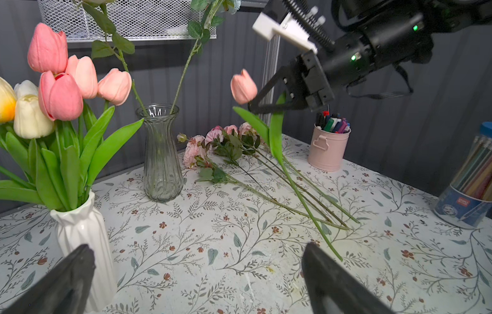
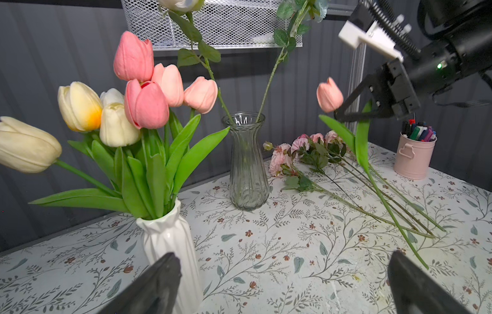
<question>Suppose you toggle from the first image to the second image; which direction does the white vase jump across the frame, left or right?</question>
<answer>Right.</answer>
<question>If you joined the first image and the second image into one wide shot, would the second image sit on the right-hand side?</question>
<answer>No.</answer>
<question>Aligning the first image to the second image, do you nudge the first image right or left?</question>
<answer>Right.</answer>
